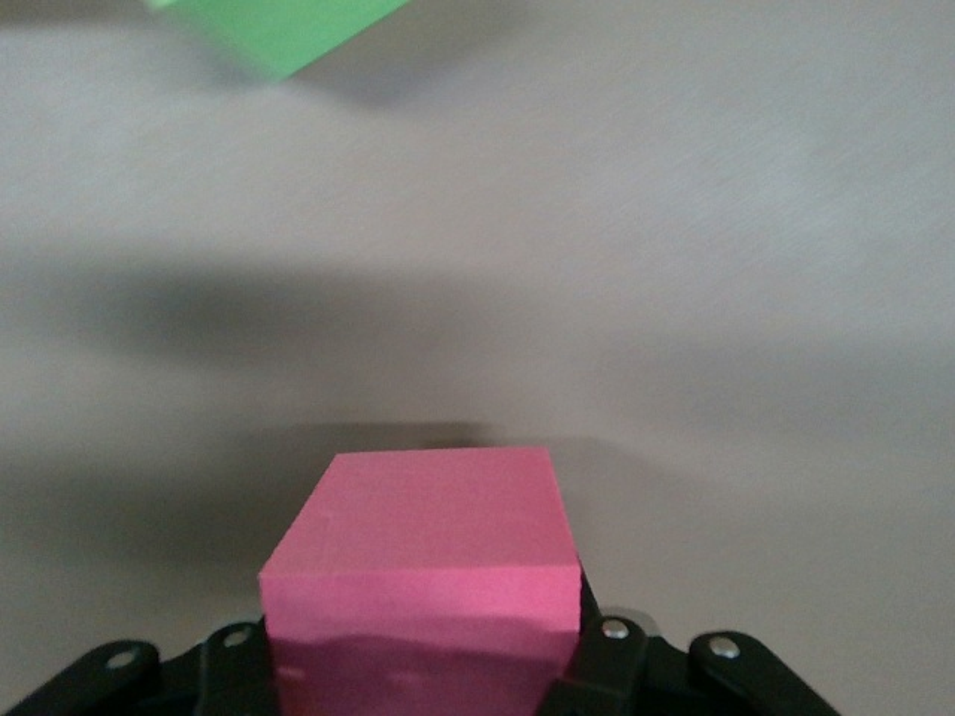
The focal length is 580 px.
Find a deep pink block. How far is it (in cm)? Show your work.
Position in the image: (420, 585)
Edges: (260, 581), (579, 581)
Size in the image = 579 - 260 = 319 px
Physical size: about 5.9 cm
Depth = focal length * physical size / size in the image = 580 * 5.9 / 319 = 10.7 cm
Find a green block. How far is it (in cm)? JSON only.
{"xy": [276, 36], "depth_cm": 15.2}
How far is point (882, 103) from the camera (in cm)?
17.3
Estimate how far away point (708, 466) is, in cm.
19.9
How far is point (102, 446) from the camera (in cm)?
21.1
